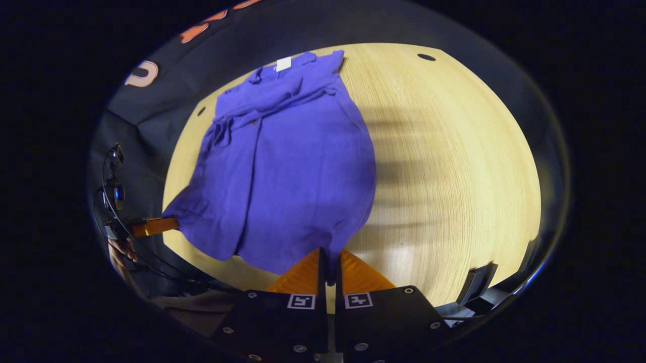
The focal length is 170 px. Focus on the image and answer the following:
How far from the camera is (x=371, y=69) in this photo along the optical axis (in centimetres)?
26.0

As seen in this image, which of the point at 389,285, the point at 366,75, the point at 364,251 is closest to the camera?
the point at 389,285

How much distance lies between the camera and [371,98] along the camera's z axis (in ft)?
0.776

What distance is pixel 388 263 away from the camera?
6.63 inches

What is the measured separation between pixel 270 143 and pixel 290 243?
0.182 m

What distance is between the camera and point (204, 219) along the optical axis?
248mm

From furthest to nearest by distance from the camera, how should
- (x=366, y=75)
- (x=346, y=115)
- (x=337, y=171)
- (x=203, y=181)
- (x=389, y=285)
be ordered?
(x=203, y=181) → (x=366, y=75) → (x=346, y=115) → (x=337, y=171) → (x=389, y=285)

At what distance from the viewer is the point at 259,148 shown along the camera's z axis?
0.837 ft

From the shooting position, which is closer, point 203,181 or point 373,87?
point 373,87

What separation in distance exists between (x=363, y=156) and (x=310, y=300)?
0.624ft

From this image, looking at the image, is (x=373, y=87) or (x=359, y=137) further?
(x=373, y=87)

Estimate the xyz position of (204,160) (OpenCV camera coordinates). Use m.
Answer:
(-0.282, -0.070, 0.300)

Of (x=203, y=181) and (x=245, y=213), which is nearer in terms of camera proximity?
(x=245, y=213)

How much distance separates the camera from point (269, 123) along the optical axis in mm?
266

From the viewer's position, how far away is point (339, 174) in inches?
8.16

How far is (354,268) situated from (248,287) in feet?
0.766

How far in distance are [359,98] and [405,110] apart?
8.4 centimetres

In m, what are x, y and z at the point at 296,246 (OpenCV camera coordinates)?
(-0.035, 0.085, 0.189)

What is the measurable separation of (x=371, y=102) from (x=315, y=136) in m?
0.122

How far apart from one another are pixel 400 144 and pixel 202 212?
378mm

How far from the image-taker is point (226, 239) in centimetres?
22.0

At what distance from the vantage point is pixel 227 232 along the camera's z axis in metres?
0.223

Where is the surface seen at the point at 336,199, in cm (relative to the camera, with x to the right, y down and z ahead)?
(1.5, 1.8, 19.8)
